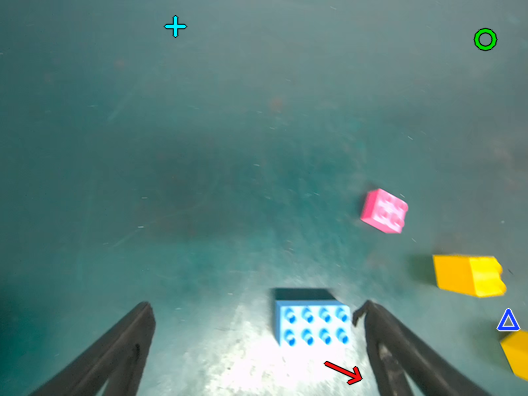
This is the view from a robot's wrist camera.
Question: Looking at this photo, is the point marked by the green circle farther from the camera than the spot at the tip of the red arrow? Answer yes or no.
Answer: yes

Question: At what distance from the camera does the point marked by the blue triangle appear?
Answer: Close to 256 millimetres.

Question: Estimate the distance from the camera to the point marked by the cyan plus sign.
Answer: Roughly 228 millimetres.

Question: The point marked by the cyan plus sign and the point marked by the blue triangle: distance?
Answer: Approximately 472 millimetres.

